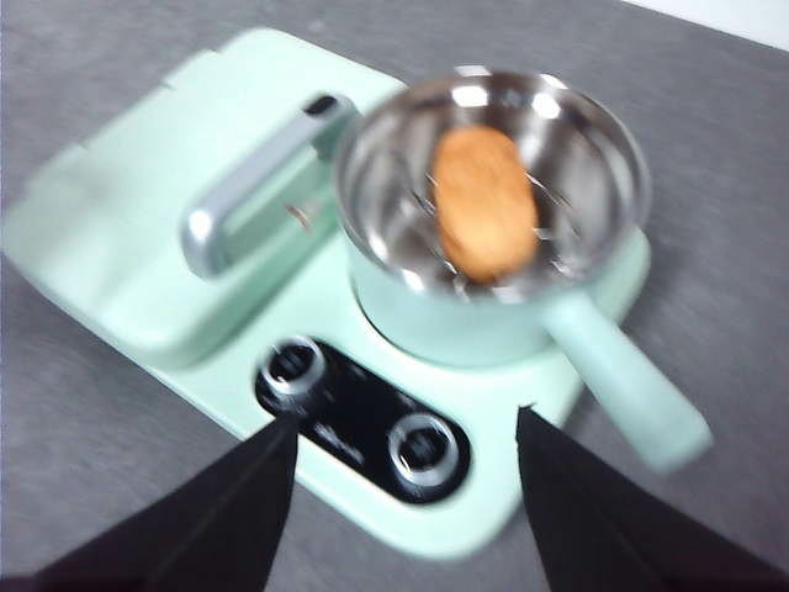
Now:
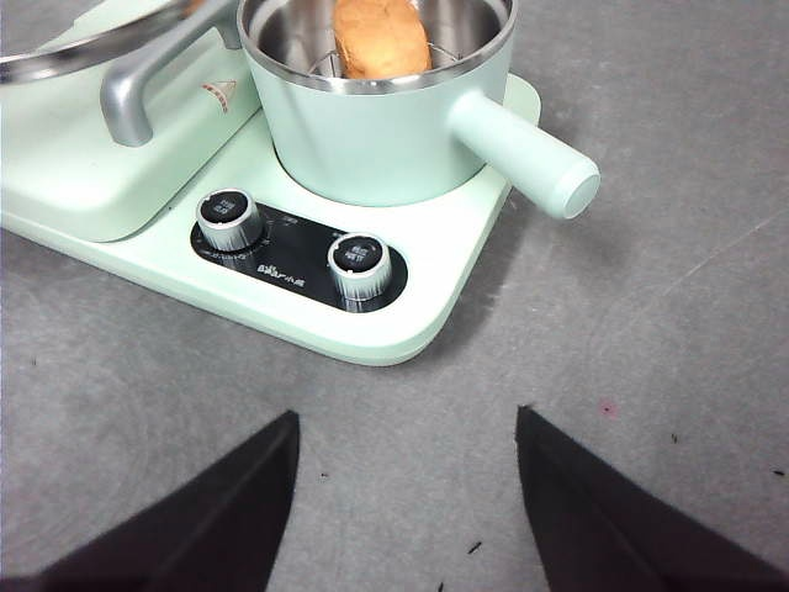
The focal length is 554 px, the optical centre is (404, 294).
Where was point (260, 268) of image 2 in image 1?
[319, 427]
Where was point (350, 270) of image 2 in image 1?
[411, 466]
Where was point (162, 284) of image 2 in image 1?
[217, 420]
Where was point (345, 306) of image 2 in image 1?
[403, 496]
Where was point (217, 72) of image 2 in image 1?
[305, 191]
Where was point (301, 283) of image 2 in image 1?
[360, 457]
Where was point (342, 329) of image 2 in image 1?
[395, 525]
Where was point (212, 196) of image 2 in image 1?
[279, 347]
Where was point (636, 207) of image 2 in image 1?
[735, 381]
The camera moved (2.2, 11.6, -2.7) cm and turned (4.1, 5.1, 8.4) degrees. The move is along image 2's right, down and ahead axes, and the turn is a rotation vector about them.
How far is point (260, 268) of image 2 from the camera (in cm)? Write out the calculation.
In image 1: (319, 427)
Lens distortion: small
Corrected for the turn = (319, 427) rotated by (-4.1, -5.1, -8.4) degrees = (290, 487)
Disparity in y = 487 − 268 = 219 px
Pixels from centre = 487 − 294 = 193 px
Depth = (focal length × move down − pixels from centre × move ahead) ÷ disparity = (554 × 11.6 − 193 × (-2.7)) ÷ 219 = (6426.4 − (-521.1)) ÷ 219 = 6947.5 ÷ 219 = 31.7 cm
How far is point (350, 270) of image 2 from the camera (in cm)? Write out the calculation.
In image 1: (411, 466)
Lens distortion: small
Corrected for the turn = (411, 466) rotated by (-4.1, -5.1, -8.4) degrees = (390, 511)
Disparity in y = 511 − 270 = 241 px
Pixels from centre = 511 − 294 = 217 px
Depth = (focal length × move down − pixels from centre × move ahead) ÷ disparity = (554 × 11.6 − 217 × (-2.7)) ÷ 241 = (6426.4 − (-585.9)) ÷ 241 = 7012.3 ÷ 241 = 29.1 cm
